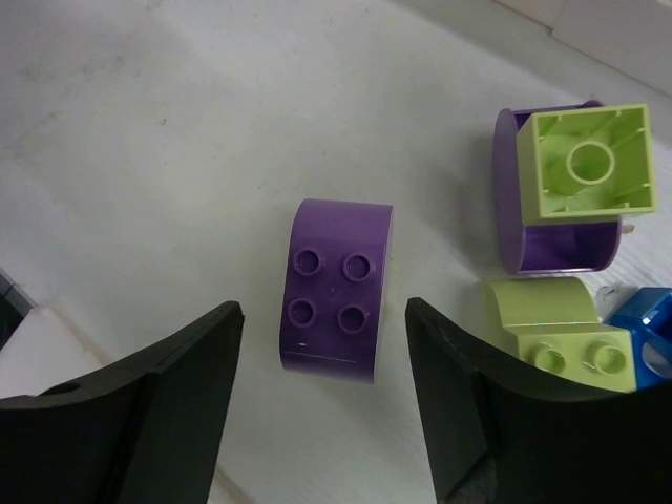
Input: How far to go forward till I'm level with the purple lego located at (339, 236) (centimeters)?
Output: 0.8 cm
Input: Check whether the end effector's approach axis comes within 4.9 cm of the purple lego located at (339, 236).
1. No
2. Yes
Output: 2. Yes
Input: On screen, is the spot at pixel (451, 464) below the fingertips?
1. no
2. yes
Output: 2. yes
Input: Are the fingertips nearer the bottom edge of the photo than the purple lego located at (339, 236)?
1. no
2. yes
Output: 2. yes
